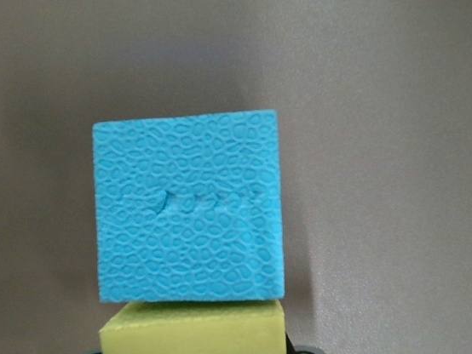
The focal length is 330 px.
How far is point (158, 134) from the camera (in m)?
0.10
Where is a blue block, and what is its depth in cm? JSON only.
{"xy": [188, 186], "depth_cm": 9.8}
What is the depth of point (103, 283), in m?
0.10
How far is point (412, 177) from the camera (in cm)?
15.6
